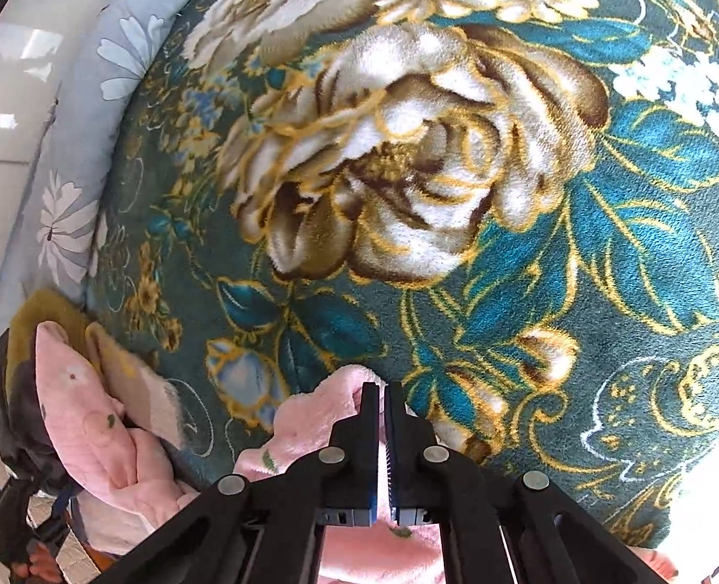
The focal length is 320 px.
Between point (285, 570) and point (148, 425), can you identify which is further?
point (148, 425)

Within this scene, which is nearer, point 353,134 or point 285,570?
point 285,570

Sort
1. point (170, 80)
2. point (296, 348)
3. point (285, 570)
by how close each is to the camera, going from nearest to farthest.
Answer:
point (285, 570)
point (296, 348)
point (170, 80)

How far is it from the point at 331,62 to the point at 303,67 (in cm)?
2.1

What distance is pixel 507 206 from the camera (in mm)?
126

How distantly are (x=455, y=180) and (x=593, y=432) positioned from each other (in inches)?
5.32

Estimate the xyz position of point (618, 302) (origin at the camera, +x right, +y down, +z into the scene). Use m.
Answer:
(0.111, 0.003, 0.106)

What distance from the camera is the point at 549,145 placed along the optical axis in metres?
0.115

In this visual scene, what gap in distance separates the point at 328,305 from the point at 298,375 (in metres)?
0.045

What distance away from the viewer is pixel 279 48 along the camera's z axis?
0.175 metres

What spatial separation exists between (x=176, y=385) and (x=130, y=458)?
11.6 centimetres

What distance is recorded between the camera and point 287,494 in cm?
6.0

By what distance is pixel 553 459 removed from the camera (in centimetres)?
11.8

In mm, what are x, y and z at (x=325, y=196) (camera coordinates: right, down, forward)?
(-18, -50, 162)

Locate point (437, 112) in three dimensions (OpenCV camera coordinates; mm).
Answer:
(37, -88, 136)

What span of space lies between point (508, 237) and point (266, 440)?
0.187 metres

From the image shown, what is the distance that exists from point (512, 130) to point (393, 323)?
0.108m

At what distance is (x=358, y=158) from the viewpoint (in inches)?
6.05

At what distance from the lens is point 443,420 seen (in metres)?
0.141

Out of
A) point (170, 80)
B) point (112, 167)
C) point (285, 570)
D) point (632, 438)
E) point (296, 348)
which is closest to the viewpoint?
point (285, 570)

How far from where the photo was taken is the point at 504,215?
127 millimetres

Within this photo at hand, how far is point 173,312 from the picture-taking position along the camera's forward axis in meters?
0.226
